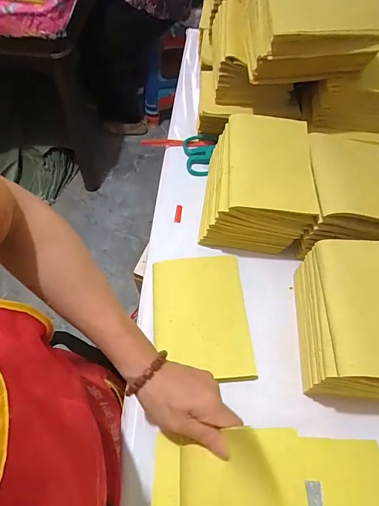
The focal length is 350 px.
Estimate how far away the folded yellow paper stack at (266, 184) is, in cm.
51.1
